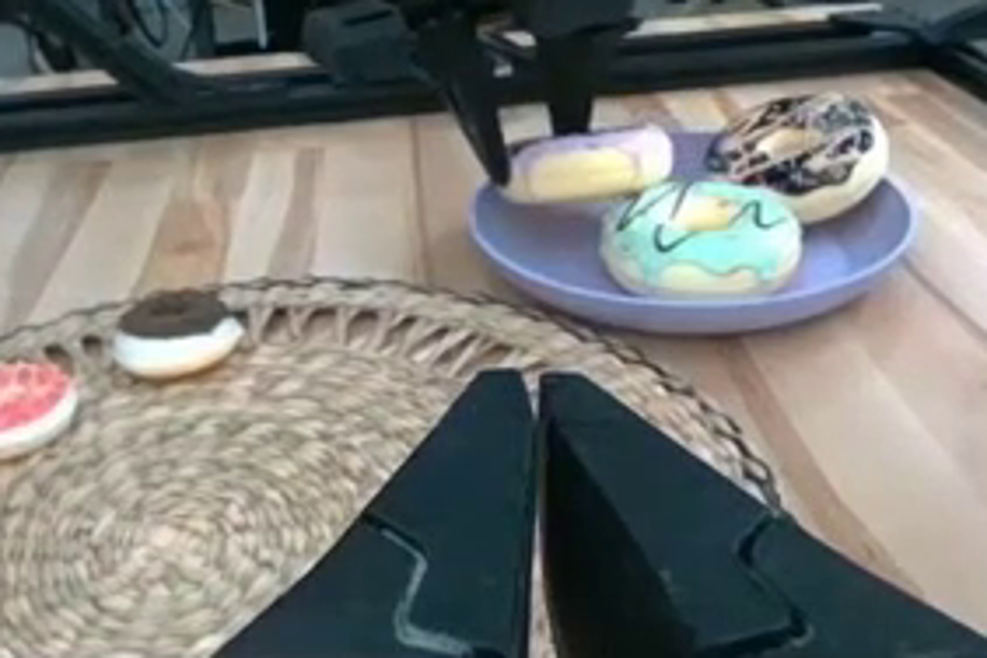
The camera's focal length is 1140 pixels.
What distance separates the lavender plate at <537, 239> from the tiny red donut at <8, 407>?
0.243 m
Not the length, the width: how wide is the white-green donut at <701, 243>?
0.081 m
